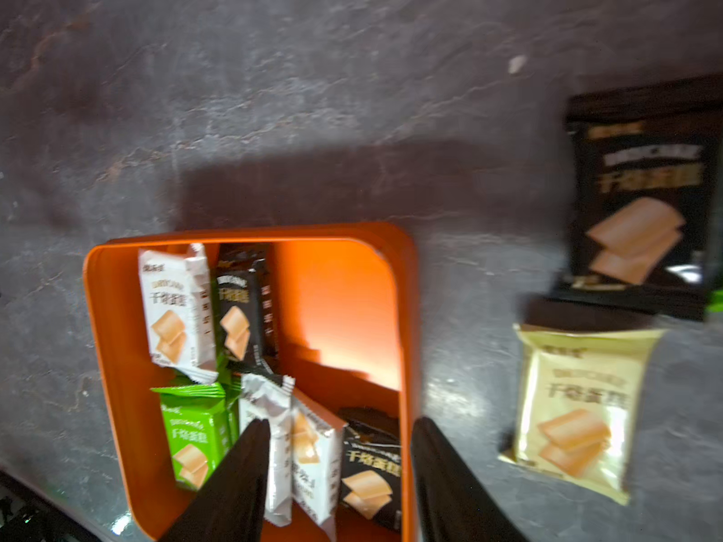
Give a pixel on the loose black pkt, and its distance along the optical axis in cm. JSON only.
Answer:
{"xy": [645, 197], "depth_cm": 12.9}

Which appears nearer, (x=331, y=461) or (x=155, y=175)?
(x=331, y=461)

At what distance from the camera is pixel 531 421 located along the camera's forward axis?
0.158m

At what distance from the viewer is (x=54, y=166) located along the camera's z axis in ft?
0.794

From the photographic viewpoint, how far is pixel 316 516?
0.184 meters

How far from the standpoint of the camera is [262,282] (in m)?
0.177

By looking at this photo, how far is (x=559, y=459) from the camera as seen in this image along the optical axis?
0.158 meters

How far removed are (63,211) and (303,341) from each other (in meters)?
0.250

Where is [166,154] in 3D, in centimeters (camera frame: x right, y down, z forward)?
(-14.2, -7.8, 20.7)

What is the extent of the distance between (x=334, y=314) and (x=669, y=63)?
185 mm

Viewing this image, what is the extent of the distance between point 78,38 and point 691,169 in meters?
0.370

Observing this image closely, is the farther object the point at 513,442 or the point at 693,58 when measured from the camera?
the point at 513,442

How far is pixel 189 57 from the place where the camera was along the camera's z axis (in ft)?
0.617

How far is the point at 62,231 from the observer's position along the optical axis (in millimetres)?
254

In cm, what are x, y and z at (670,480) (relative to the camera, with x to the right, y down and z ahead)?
(14.7, 9.4, 16.1)

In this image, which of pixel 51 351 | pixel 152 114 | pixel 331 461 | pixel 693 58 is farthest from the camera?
pixel 51 351

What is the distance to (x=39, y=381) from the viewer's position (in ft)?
1.011

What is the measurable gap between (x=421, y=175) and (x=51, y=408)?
445mm
